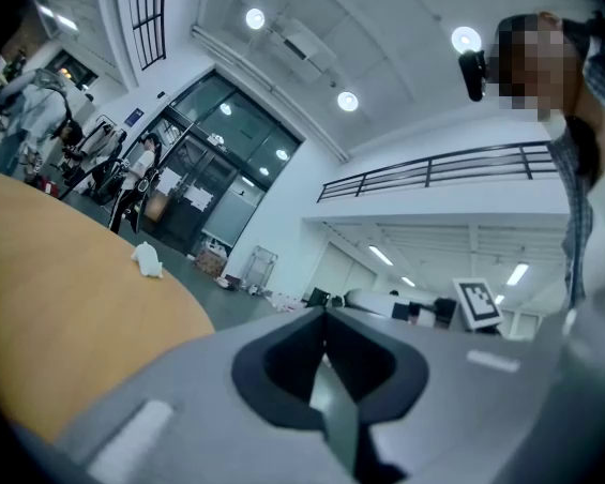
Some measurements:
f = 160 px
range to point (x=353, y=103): 2.755 m
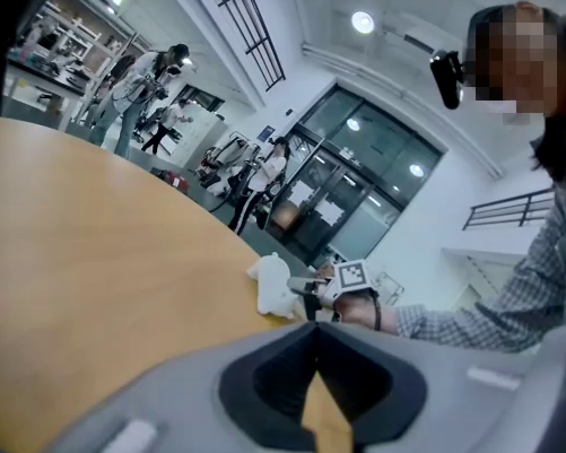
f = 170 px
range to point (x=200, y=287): 0.304 m
